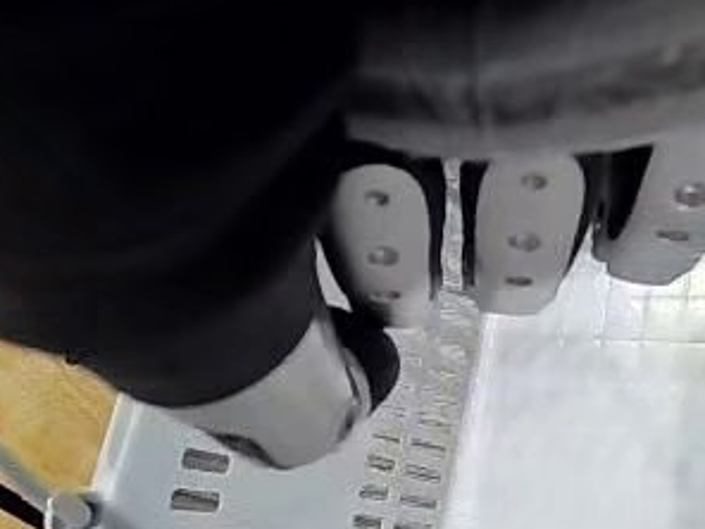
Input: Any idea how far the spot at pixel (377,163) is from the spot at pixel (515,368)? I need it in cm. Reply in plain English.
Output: Going straight from the spot at pixel (377,163) to the spot at pixel (515,368) covers 29.5 cm.
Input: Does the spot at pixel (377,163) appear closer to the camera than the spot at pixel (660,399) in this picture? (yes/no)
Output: yes
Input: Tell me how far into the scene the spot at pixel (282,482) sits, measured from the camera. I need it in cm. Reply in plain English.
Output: The camera sees the spot at pixel (282,482) at a depth of 26.0 cm.
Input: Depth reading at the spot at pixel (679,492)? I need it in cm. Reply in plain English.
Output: From where the picture was taken, the spot at pixel (679,492) is about 30.5 cm away.
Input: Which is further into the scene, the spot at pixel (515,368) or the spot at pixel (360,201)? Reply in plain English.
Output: In this photo, of the spot at pixel (515,368) and the spot at pixel (360,201), the more distant one is the spot at pixel (515,368).
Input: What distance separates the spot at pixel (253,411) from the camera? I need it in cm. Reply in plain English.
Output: Measured from the camera, the spot at pixel (253,411) is 9.2 cm away.
